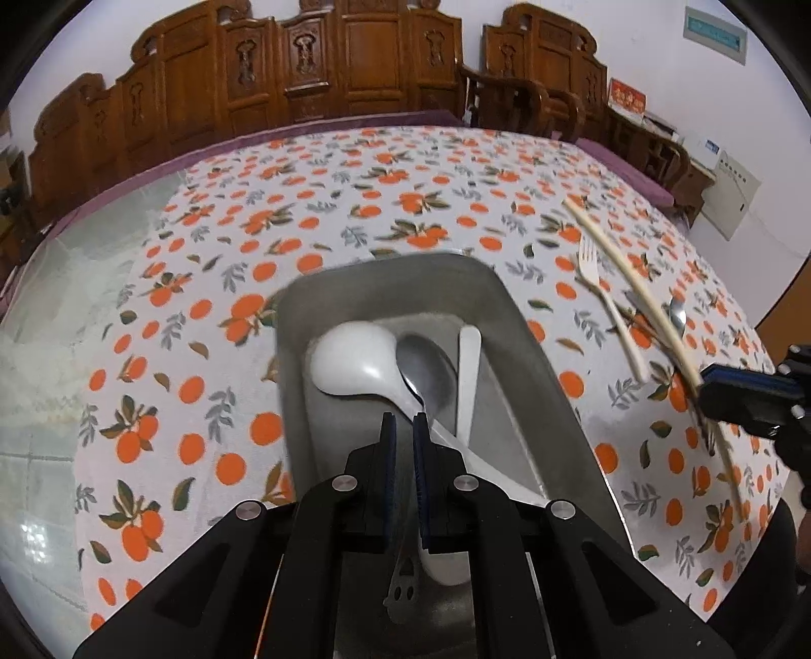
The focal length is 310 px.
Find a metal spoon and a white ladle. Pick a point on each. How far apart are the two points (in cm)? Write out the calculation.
Metal spoon: at (426, 370), depth: about 17.1 cm
White ladle: at (355, 360), depth: about 16.4 cm
Offset across the image: about 3.9 cm
Depth offset = 17.1 - 16.4 = 0.7 cm
Total distance = sqrt(offset across the image^2 + depth offset^2) = sqrt(3.9^2 + 0.7^2) = 4.0 cm
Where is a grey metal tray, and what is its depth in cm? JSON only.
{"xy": [487, 304], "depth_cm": 18.3}
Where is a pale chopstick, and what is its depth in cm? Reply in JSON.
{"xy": [642, 292], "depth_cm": 25.6}
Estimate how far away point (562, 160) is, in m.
0.469
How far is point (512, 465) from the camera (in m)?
0.158
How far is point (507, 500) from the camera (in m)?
0.071
